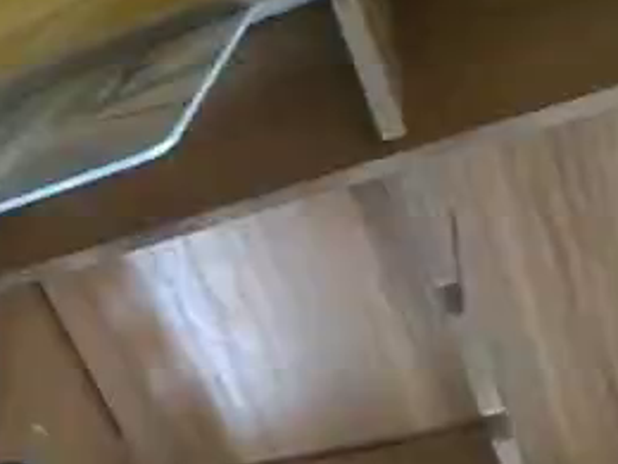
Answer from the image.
1. How far away from the viewer does the spot at pixel (276, 281) sit?
1: 22 cm
2: 12 cm
3: 75 cm
4: 41 cm
1
2. From the camera's viewpoint, is the spot at pixel (72, 98) closer in than the spot at pixel (167, 446)?
1: No
2: Yes
2
3. Compare the depth of the spot at pixel (493, 224) and the spot at pixel (450, 22). Which is farther?
1: the spot at pixel (493, 224)
2: the spot at pixel (450, 22)
1
4. Checking: how far is the spot at pixel (312, 450) from my camera right now?
1: 12 cm
2: 3 cm
3: 24 cm
4: 6 cm
3
5. please estimate depth for the spot at pixel (260, 393)
1: 47 cm
2: 34 cm
3: 17 cm
4: 24 cm
4
6. Now find how far the spot at pixel (312, 450) is from the spot at pixel (260, 393). Measure in cm. Round it.
2 cm
